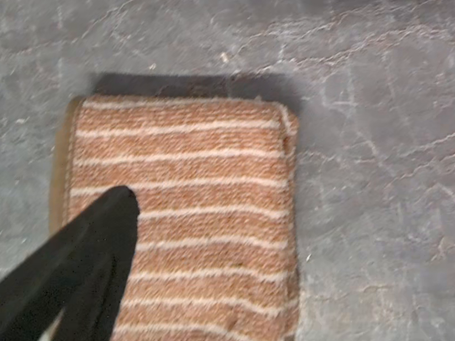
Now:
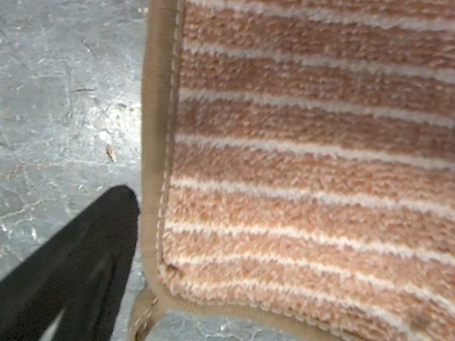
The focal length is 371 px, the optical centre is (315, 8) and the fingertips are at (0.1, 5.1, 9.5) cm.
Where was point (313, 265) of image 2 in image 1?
[165, 301]
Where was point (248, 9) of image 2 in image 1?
[111, 134]
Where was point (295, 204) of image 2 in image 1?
[145, 253]
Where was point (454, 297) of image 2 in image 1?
[247, 296]
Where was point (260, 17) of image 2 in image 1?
[118, 138]
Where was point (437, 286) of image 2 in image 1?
[238, 292]
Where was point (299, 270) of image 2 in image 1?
[156, 308]
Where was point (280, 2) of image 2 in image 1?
[129, 127]
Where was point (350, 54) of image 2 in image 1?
[171, 150]
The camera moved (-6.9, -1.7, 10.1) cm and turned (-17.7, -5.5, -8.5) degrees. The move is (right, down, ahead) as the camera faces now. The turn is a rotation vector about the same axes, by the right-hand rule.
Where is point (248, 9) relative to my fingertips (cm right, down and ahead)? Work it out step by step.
Same point in image 1: (111, 134)
Lens distortion: small
Corrected for the turn = (111, 134) rotated by (17.7, 5.5, 8.5) degrees = (156, -14)
Parallax in x = 156 - 248 = -92 px
Pixels from centre = 156 - 315 = -159 px
Depth = (focal length * move right - pixels from centre * move ahead) / parallax = (371 * (-6.9) - (-159) * 10.1) / (-92) = (-2559.9 - (-1605.9)) / (-92) = -954 / (-92) = 10.4 cm
Right of the camera = (x - centre x) * depth / focal length = (248 - 315) * 10.4 / 371 = -1.9 cm
Down from the camera = (y - centre y) * depth / focal length = (9 - 8) * 10.4 / 371 = 0.0 cm
From the fingertips = (right, down, depth) - fingertips = (-1.9, 0.0, 10.4) - (0.1, 5.1, 9.5) = (-2.0, -5.1, 0.9) cm
Would the fingertips close on that exact spot? no
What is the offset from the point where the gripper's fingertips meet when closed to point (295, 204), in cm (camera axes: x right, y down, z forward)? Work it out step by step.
Same point in image 1: (145, 253)
Lens distortion: small, but non-square pixels can throw off triangulation
Estimated depth ≈ 10.8 cm
Right of the camera ≈ -0.6 cm
Down from the camera ≈ 5.3 cm
From the fingertips = (right, down, depth) - fingertips = (-0.6, 5.3, 10.8) - (0.1, 5.1, 9.5) = (-0.7, 0.2, 1.3) cm
Would the fingertips close on that exact spot? maybe
